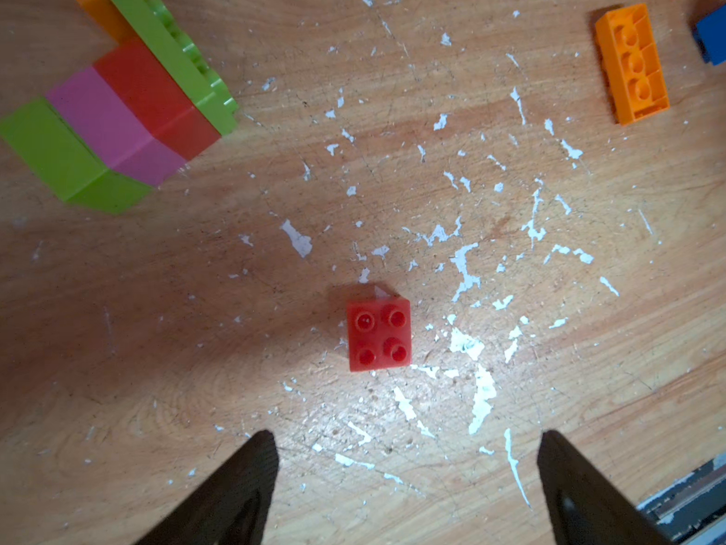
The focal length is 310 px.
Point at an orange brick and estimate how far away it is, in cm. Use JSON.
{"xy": [625, 37], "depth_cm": 20.2}
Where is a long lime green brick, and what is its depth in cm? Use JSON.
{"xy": [53, 167], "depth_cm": 11.4}
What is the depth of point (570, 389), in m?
0.21
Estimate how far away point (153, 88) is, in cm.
12.1
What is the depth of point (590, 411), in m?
0.21
